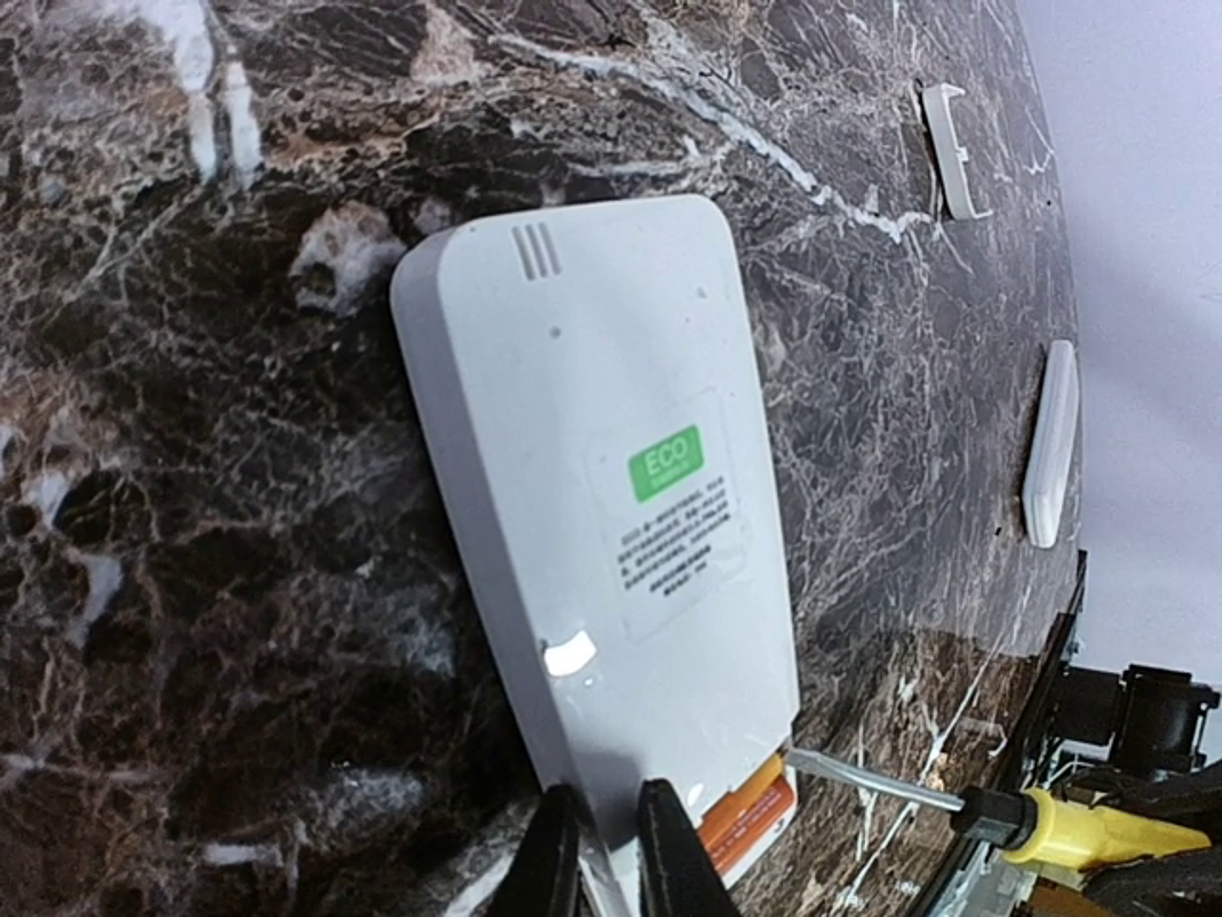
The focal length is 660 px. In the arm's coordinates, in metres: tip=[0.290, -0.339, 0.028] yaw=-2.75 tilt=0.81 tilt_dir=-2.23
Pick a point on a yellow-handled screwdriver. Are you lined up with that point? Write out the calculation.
Yellow-handled screwdriver: at (1033, 826)
Spot straight below the gripper: (610, 808)
Error right in the picture ≈ 0.086 m
Error up in the picture ≈ -0.033 m
Picture right, in the arm's axes = (cos(yaw), sin(yaw)) = (cos(-2.75), sin(-2.75)) = (-0.924, -0.382)
Picture up, in the arm's axes = (-sin(yaw), cos(yaw)) = (0.382, -0.924)
Move = error right × picture right + error up × picture up = 0.086 × (-0.924, -0.382) + (-0.033) × (0.382, -0.924) = (-0.092, -0.002) m
New position = tip + move = (0.290, -0.339) + (-0.092, -0.002) = (0.198, -0.341) m
Length of the move = √((-0.092)² + (-0.002)²) = 0.092 m
Lined up (within 0.02 m)? 0.092 ≥ 0.02, so no
